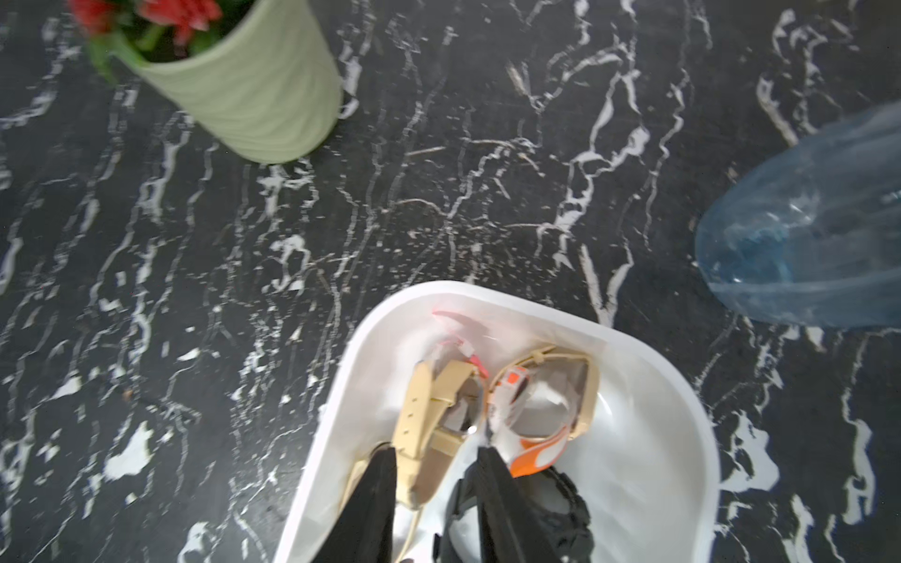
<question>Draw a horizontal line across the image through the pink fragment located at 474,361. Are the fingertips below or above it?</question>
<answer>Below</answer>
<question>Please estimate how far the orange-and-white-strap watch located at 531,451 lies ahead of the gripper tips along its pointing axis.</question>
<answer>0.047 m</answer>
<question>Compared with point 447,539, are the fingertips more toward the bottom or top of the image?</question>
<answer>Top</answer>
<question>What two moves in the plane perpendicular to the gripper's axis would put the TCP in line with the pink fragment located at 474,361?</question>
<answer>0.015 m to the right; 0.032 m down</answer>
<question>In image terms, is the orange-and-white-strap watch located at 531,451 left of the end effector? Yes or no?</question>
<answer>No</answer>
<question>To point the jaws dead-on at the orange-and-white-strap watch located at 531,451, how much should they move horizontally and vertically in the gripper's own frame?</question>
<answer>0.042 m to the right; 0.054 m down</answer>
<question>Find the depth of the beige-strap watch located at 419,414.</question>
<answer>0.148 m</answer>
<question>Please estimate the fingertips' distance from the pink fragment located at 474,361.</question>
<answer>0.092 m</answer>
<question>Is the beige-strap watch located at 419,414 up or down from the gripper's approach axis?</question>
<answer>Down</answer>
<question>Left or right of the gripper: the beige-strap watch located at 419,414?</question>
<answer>Left</answer>
